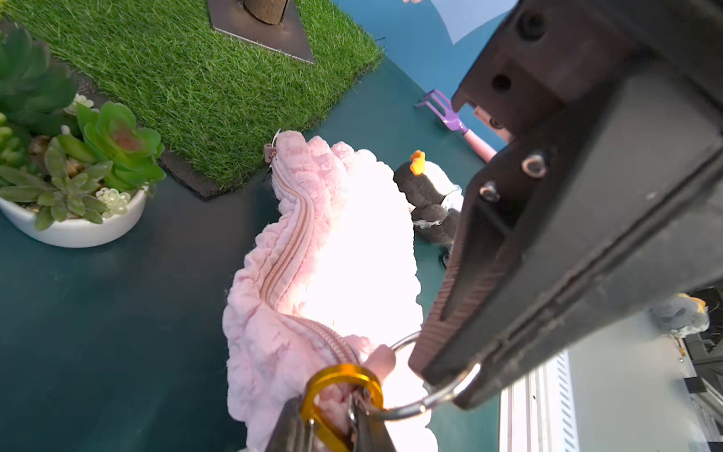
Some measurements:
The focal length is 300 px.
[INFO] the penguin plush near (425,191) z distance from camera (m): 0.32
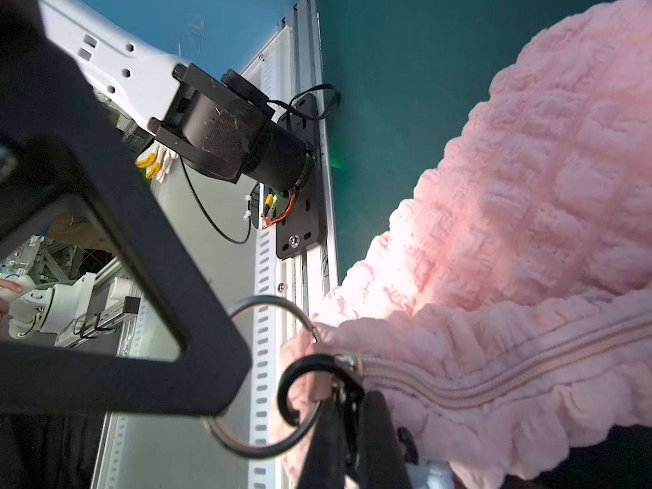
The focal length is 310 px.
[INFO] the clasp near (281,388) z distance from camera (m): 0.10
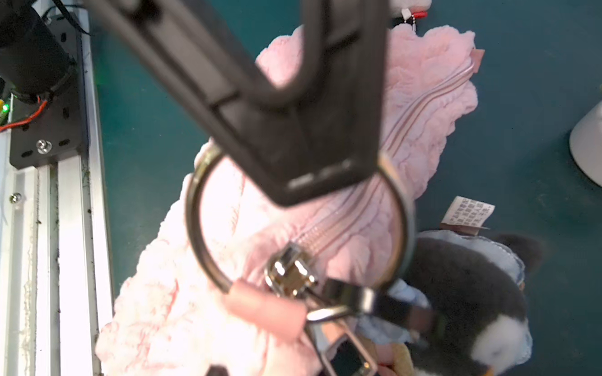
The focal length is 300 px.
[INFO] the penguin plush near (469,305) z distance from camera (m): 0.16
